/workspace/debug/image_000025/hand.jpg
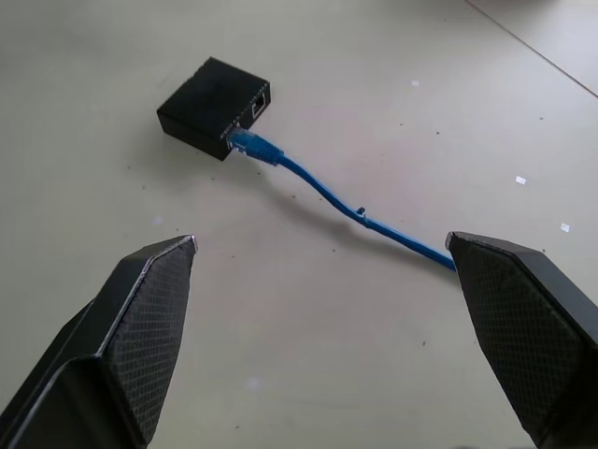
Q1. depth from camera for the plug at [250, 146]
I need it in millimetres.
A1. It's 208 mm away.

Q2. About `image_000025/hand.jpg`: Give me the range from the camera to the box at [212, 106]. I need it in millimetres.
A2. It's about 214 mm away.

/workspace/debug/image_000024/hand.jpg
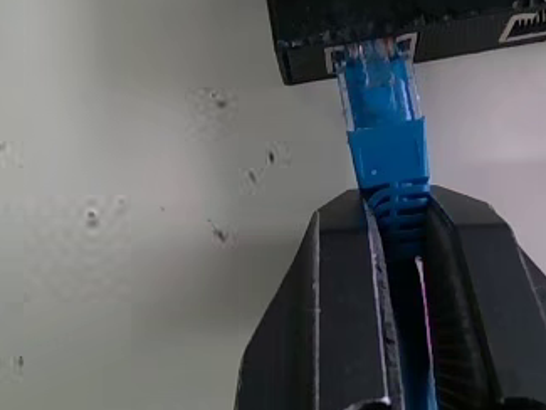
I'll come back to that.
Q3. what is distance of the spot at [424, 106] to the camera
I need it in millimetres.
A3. Roughly 106 mm from the viewpoint.

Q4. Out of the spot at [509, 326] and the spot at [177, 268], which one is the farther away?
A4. It would be the spot at [177, 268].

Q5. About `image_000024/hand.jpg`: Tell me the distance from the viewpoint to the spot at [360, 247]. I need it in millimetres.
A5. Depth: 81 mm.

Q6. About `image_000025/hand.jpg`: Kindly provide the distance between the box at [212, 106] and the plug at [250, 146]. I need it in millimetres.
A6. That's roughly 34 mm.

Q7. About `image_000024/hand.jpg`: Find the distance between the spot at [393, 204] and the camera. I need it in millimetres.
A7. It's about 92 mm away.

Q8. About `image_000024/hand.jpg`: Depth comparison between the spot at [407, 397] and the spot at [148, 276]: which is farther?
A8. The spot at [148, 276] is the farther one.

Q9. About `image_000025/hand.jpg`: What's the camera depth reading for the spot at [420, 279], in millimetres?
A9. It's 183 mm away.

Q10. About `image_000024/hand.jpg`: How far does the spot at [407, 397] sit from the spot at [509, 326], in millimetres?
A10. Estimated: 28 mm.

